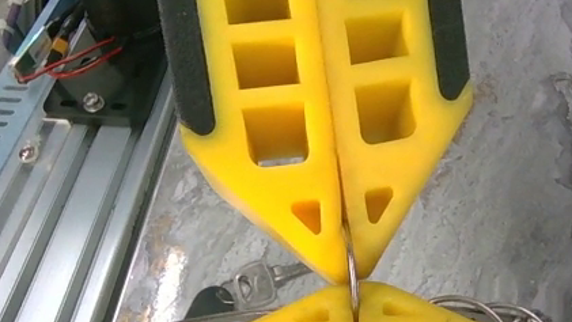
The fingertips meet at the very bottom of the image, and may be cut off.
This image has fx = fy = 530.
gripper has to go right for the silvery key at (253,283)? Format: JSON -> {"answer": false}
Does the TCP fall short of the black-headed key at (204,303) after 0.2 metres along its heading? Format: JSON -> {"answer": false}
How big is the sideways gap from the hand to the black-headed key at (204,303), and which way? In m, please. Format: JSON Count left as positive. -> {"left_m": 0.077}
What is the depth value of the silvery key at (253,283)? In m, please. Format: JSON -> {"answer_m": 0.290}
